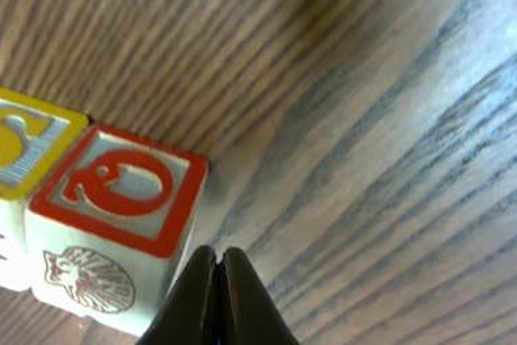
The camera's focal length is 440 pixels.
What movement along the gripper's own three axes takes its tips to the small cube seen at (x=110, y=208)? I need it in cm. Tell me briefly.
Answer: 2.1 cm left, 1.6 cm up and 0.1 cm forward from the fingertips.
